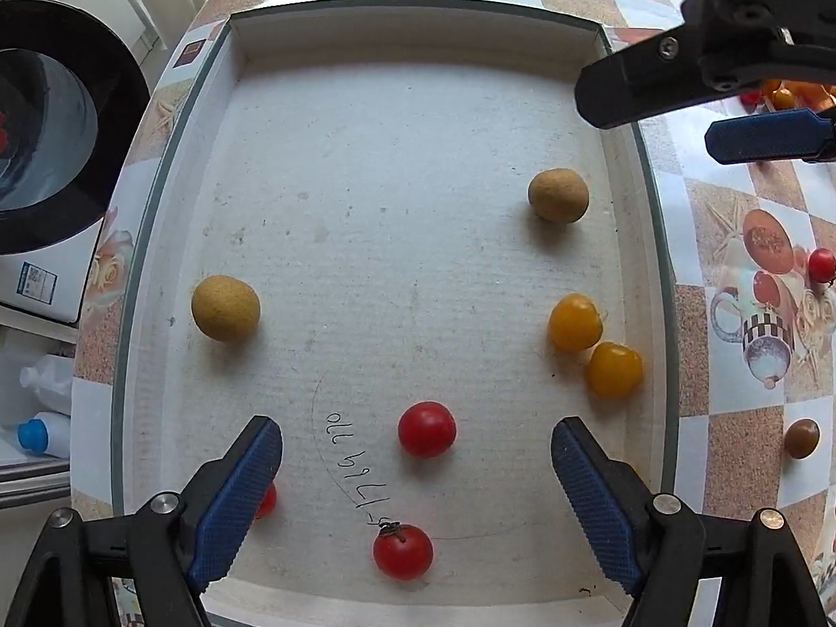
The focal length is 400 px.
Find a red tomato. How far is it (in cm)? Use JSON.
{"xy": [427, 429], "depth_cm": 13.4}
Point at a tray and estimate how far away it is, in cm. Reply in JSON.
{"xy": [412, 20], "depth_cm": 17.6}
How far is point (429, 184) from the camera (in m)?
0.172
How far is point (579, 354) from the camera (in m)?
0.155
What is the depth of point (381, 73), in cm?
18.8
